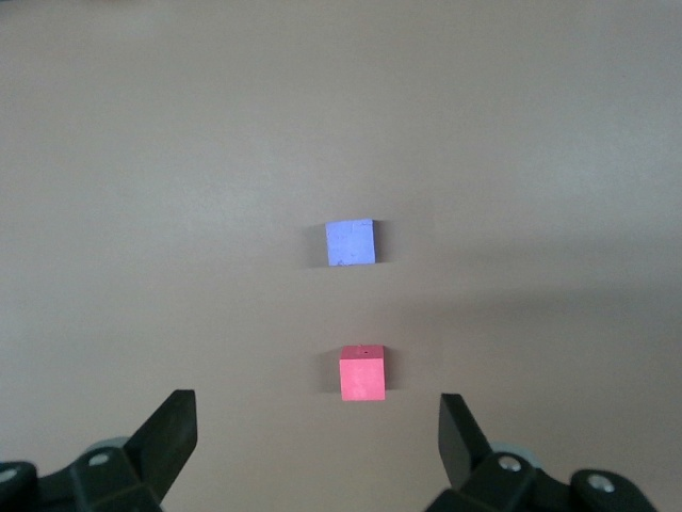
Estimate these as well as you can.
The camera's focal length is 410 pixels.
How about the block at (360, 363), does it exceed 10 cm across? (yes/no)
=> no
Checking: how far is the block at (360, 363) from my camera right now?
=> It's 56.5 cm away.
